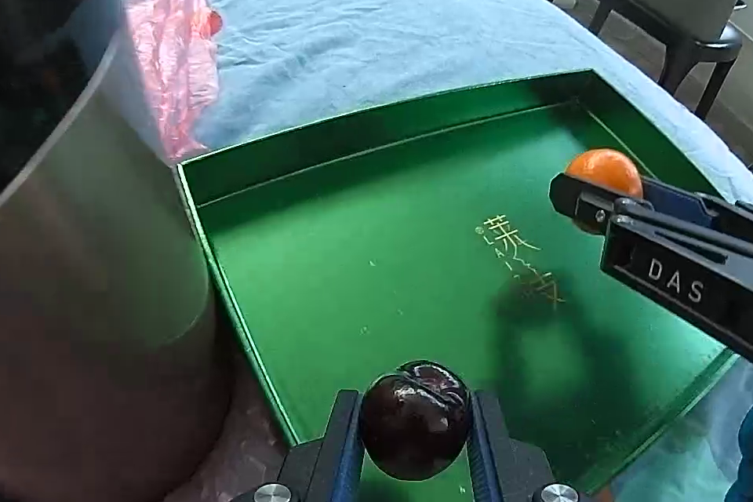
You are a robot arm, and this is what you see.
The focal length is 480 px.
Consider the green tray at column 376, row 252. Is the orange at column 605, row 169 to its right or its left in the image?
Right
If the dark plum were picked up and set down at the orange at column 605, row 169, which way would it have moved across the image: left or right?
Right
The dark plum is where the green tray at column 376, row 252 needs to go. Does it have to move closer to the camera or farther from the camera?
Closer
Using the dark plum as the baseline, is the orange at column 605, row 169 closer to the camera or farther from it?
Farther
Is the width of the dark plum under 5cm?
Yes
